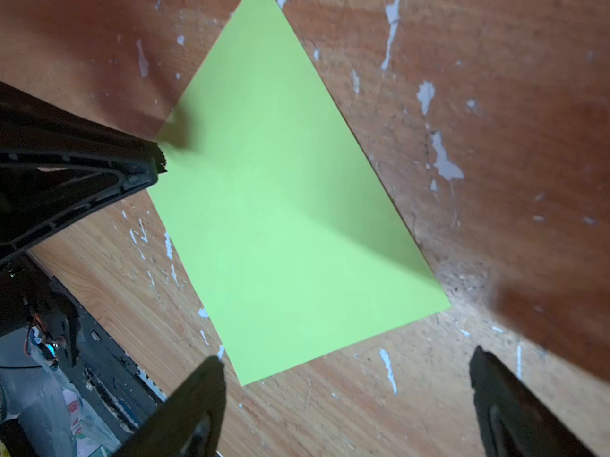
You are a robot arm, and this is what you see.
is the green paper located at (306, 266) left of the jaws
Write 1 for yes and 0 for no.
1
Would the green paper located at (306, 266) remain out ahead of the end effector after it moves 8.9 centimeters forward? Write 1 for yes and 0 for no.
0
